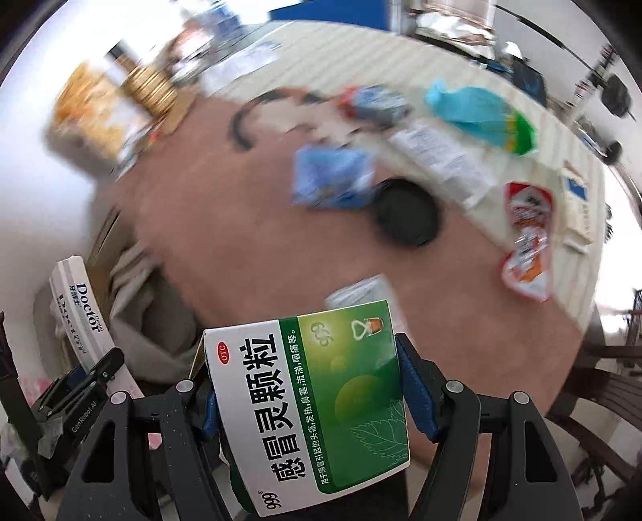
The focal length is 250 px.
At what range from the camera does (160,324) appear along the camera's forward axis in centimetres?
65.1

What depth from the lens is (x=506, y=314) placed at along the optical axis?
24.3 centimetres

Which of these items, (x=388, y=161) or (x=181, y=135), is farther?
(x=181, y=135)

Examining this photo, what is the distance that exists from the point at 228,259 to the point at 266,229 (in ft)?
0.216

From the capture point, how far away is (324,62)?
371 millimetres

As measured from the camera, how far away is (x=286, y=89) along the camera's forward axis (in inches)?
14.54

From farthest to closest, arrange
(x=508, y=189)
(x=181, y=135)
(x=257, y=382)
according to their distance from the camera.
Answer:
(x=181, y=135)
(x=508, y=189)
(x=257, y=382)

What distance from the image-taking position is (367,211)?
0.974 feet

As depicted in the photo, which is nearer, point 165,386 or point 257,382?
point 257,382

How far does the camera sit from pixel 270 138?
349mm

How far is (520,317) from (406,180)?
0.237 m

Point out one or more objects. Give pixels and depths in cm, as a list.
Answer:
- red-and-white packet [527,236]: 24.0 cm
- blue wrapper [332,176]: 28.9 cm
- green-and-white medicine box [309,401]: 8.1 cm
- black lid [407,216]: 28.5 cm

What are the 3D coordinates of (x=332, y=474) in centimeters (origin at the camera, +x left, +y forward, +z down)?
(-0.6, 7.4, 8.2)

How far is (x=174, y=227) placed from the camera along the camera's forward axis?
0.350 metres

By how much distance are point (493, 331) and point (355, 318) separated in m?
0.255

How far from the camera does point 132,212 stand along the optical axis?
1.263 ft

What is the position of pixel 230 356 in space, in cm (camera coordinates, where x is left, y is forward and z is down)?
(3.1, 7.8, 3.0)

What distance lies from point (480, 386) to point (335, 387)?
10.22 inches
